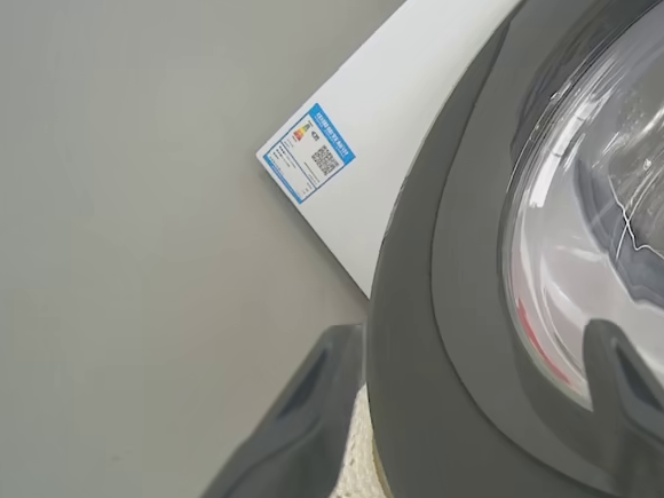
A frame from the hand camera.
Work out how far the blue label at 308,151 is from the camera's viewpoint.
0.63 metres

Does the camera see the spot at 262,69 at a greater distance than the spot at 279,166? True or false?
true

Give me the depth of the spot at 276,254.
0.66 metres

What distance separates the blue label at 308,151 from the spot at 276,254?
0.12 metres

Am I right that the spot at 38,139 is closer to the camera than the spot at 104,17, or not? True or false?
true

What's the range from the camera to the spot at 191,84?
0.69 metres

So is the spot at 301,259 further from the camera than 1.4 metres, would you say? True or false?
false

